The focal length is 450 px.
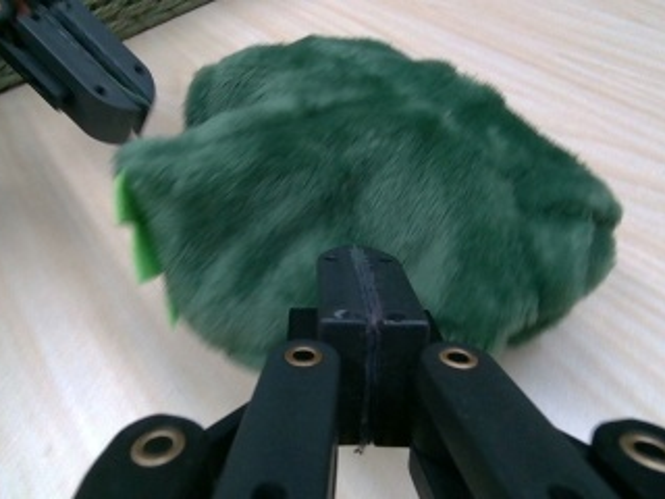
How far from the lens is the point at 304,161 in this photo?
0.120 m

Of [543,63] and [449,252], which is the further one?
[543,63]

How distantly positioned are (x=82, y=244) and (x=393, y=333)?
18.9 centimetres

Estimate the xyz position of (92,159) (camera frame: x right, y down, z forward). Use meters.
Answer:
(-0.136, -0.051, 0.248)

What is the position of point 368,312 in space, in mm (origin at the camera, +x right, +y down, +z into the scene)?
(6, 11, 77)

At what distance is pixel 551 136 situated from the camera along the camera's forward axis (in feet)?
0.769

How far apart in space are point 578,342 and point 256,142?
0.136 m

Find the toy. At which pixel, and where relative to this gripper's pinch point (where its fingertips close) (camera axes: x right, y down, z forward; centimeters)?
(389,177), offset (1.3, -2.6, 1.2)

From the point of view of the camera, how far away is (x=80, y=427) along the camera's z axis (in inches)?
6.22

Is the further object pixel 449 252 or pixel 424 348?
pixel 449 252

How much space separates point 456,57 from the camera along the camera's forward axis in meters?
0.283

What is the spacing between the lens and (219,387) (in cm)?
16.5

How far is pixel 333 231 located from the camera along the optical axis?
10.6 centimetres

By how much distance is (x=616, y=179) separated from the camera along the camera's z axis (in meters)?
0.215

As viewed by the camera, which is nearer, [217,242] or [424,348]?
[424,348]

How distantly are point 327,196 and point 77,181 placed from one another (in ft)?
0.596

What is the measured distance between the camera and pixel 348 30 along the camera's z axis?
311mm

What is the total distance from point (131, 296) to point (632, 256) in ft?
0.688
